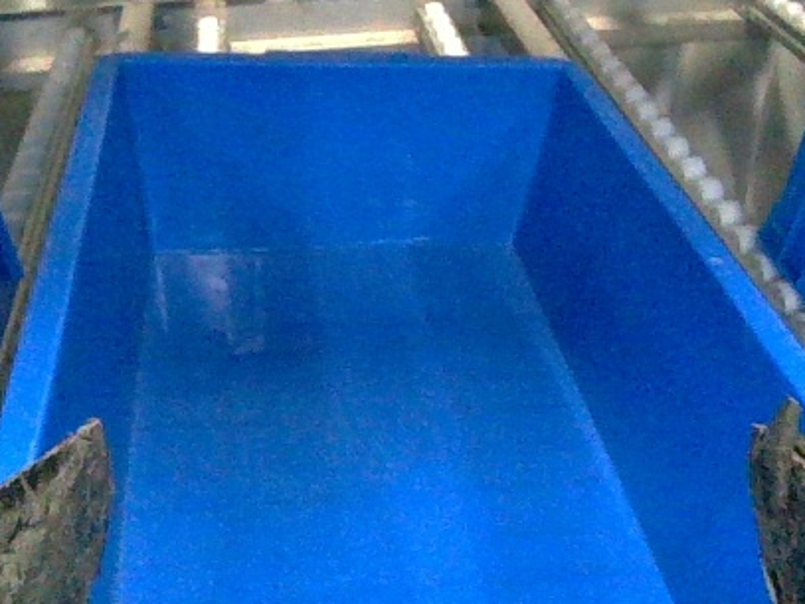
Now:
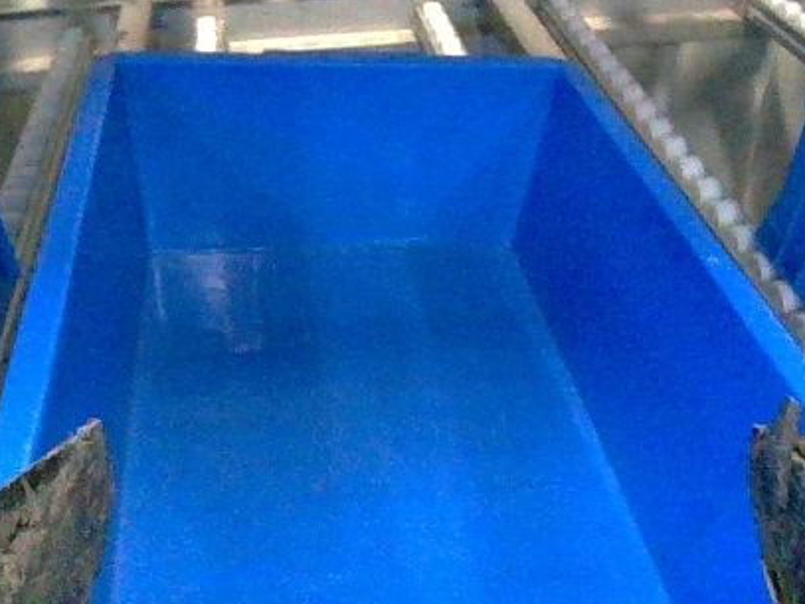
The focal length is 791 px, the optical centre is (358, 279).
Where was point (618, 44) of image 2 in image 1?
[619, 45]
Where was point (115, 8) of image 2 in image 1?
[117, 9]
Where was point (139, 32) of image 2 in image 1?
[141, 33]
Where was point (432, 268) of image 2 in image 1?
[434, 268]
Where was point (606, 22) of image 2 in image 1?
[608, 23]
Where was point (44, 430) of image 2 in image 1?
[46, 430]
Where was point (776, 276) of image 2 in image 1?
[778, 277]
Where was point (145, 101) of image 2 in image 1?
[147, 102]
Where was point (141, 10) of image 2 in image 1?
[143, 11]
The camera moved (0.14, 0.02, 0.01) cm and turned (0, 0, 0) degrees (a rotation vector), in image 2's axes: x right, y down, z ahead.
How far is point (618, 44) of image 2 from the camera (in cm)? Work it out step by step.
Match in image 1: (619, 45)
Lens distortion: small
With the camera's turn undone = (619, 45) rotated by (0, 0, 0) degrees = (619, 45)
Disparity in x = 619 - 618 = 1 px, too small to triangulate
Estimated depth ~ 104.8 cm
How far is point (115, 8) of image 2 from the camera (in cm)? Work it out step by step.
Match in image 1: (117, 9)
Lens distortion: small
With the camera's turn undone = (117, 9) rotated by (0, 0, 0) degrees = (117, 9)
Disparity in x = 117 - 115 = 2 px, too small to triangulate
Estimated depth ~ 96.9 cm
